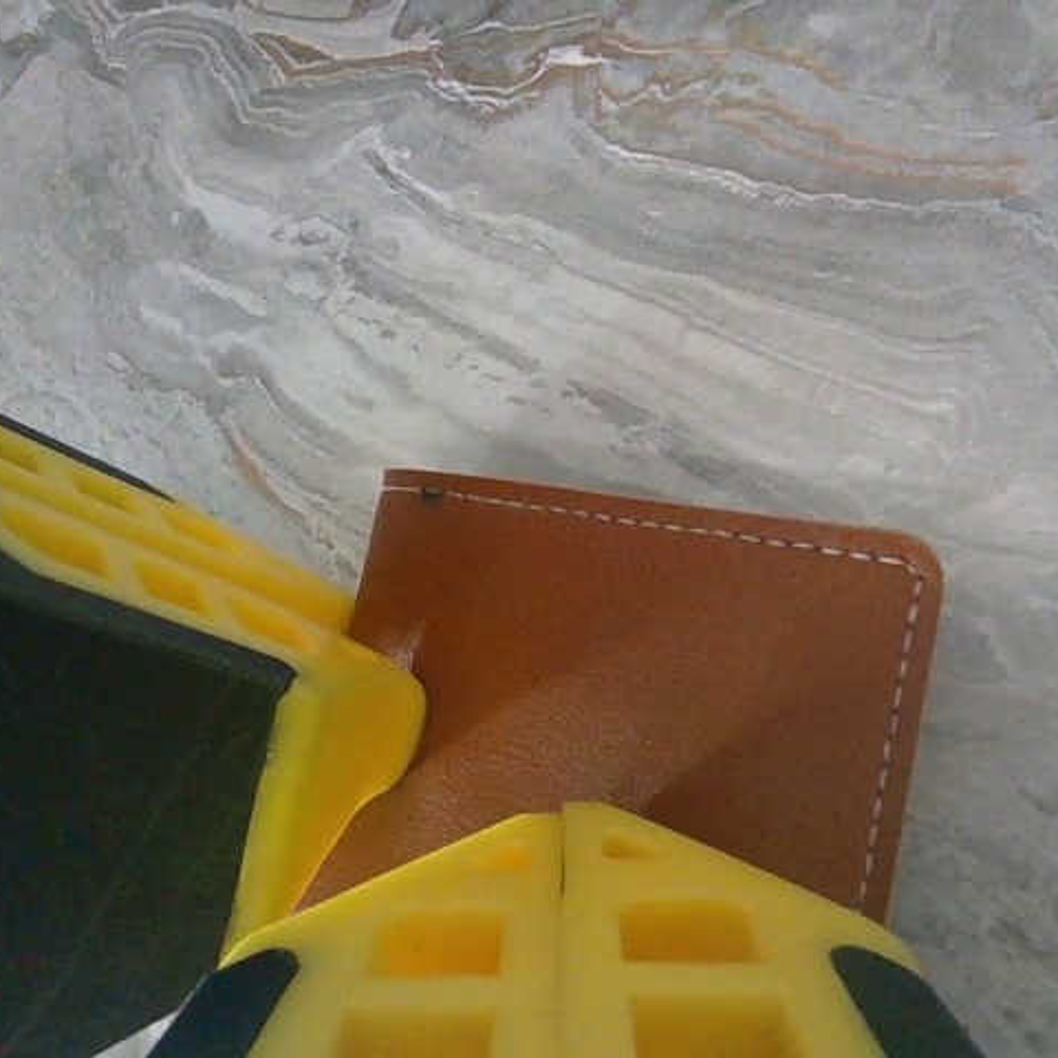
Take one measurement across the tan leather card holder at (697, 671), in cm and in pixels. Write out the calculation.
Physical size ~ 5.8 cm
Edges: (427, 694), (910, 758)
Size in the image = sqrt((910 - 427)**2 + (758 - 694)**2) = 487 px
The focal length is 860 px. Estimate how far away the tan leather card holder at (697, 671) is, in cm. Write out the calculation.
Depth = focal length * physical size / size in the image = 860 * 5.8 / 487 = 10.2 cm
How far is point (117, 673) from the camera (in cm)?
6.9
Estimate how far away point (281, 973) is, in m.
0.06
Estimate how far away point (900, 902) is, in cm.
10.1
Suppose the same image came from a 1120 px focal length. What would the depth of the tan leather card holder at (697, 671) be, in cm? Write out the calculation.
Depth = focal length * physical size / size in the image = 1120 * 5.8 / 487 = 13.3 cm
